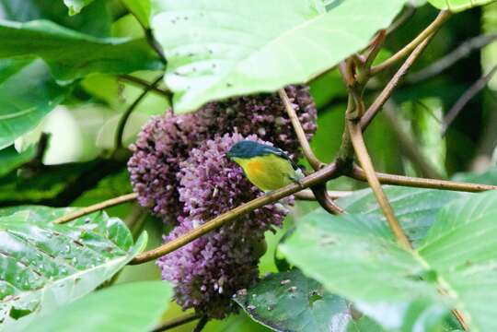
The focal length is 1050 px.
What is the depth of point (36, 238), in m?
0.89
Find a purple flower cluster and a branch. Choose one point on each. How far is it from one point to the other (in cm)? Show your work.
Purple flower cluster: pixel (213, 189), depth ~ 90.1 cm
Branch: pixel (236, 213), depth ~ 83.1 cm
Gap across the image ~ 2.8 cm
Depth gap = 90.1 - 83.1 = 7.0 cm
Total distance = sqrt(gap across the image**2 + depth gap**2) = sqrt(2.8**2 + 7.0**2) = 7.5 cm
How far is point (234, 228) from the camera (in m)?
0.90
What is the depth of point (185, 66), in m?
0.72
